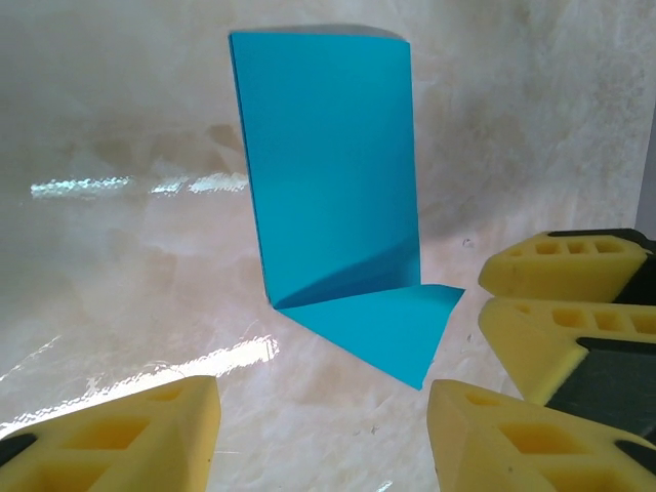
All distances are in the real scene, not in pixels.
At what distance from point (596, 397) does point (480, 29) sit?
0.200m

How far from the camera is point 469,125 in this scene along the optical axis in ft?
0.779

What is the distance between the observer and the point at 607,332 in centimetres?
12.4

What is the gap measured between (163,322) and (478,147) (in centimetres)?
20.7

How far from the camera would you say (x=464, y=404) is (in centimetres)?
7.6

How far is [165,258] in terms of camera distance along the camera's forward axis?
132 mm

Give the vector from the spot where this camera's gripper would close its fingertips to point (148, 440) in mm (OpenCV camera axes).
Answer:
(-28, -4, -31)

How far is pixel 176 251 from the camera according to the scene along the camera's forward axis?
0.135m

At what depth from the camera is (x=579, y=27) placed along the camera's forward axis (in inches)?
12.49

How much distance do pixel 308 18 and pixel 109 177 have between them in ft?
0.309

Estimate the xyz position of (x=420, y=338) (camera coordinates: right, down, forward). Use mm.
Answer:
(59, 53, 238)

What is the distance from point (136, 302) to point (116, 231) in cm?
2.4

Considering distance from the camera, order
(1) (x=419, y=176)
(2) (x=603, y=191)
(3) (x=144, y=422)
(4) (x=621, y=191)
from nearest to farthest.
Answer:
(3) (x=144, y=422) → (1) (x=419, y=176) → (2) (x=603, y=191) → (4) (x=621, y=191)

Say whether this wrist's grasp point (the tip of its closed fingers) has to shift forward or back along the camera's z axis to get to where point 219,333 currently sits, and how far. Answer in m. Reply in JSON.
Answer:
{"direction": "forward", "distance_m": 0.057}

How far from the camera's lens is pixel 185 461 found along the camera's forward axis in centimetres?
7.3

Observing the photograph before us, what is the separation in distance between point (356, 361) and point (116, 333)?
11.8cm

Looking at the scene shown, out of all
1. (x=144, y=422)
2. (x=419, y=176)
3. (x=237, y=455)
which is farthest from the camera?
(x=419, y=176)

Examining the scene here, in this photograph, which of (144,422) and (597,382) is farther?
(597,382)

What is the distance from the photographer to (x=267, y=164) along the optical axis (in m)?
0.152

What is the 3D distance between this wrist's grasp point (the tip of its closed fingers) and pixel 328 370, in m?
0.102

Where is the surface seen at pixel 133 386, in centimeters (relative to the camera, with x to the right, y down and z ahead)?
(-6.2, 4.6, 13.3)

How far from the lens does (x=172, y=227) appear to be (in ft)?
0.434

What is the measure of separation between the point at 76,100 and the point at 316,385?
0.147 meters

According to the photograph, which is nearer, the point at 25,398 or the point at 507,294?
the point at 25,398

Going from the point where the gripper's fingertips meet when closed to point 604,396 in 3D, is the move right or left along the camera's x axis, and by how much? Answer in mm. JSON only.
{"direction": "right", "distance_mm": 87}

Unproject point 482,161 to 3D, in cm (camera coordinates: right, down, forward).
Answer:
(10.1, -5.6, 25.3)
